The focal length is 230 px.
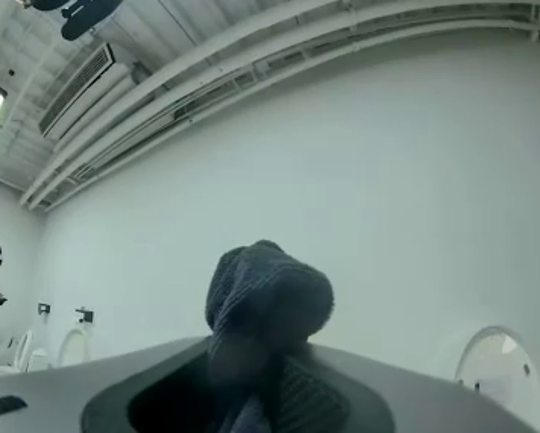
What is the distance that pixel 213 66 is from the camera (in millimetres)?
1239

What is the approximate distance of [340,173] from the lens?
3.582ft

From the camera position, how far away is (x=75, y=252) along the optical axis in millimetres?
1850

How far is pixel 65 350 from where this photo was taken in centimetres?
110.9

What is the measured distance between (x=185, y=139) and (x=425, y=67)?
1.69 m

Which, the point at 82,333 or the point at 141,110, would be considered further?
the point at 141,110

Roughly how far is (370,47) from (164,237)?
6.121ft

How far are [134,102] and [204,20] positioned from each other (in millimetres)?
745

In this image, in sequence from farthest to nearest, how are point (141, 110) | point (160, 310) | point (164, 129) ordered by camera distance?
point (164, 129) → point (141, 110) → point (160, 310)

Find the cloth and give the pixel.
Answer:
(264,298)

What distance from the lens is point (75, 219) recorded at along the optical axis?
2.09 m

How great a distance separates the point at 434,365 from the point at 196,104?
6.787 ft

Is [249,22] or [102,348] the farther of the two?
[102,348]

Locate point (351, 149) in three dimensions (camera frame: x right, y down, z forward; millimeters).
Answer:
(407, -332, 1118)

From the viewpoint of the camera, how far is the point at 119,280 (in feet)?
4.68

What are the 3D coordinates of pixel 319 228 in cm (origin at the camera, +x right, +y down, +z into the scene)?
(22.2, 5.4, 103.1)

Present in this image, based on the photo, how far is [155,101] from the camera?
1400mm

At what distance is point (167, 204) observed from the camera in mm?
1491
